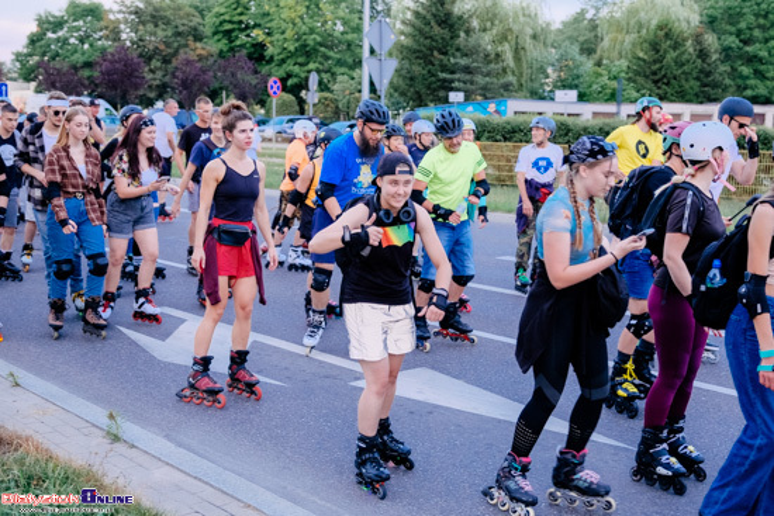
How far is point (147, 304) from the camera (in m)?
8.328
